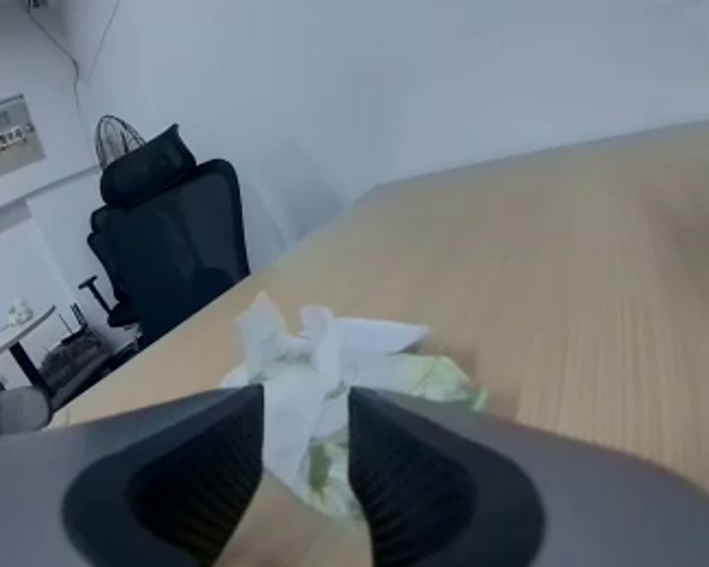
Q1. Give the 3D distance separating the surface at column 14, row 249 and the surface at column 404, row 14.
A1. approx. 277.0 centimetres

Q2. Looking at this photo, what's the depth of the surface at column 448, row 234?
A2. approx. 47.2 centimetres

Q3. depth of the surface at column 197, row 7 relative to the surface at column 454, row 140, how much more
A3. approx. 12.3 centimetres

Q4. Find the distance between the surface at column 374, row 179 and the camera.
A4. approx. 98.2 centimetres

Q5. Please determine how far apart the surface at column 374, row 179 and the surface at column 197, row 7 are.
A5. approx. 98.1 centimetres

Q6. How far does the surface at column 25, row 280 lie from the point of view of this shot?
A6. approx. 172.3 centimetres

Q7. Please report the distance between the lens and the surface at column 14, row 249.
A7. approx. 163.6 centimetres

